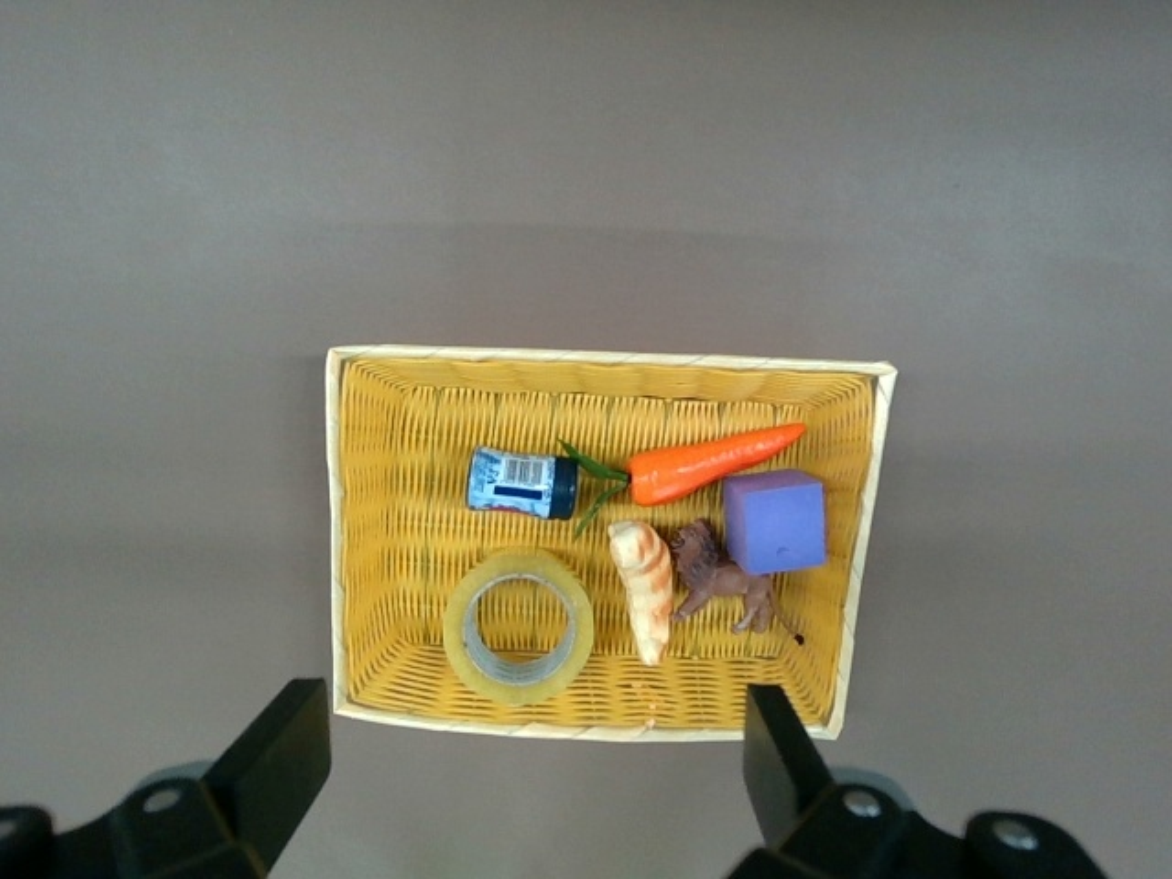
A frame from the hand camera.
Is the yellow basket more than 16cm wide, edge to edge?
Yes.
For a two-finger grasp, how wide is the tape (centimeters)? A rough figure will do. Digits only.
11
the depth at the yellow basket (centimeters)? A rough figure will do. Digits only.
54
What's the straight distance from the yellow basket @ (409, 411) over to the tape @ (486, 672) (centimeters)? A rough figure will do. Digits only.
20
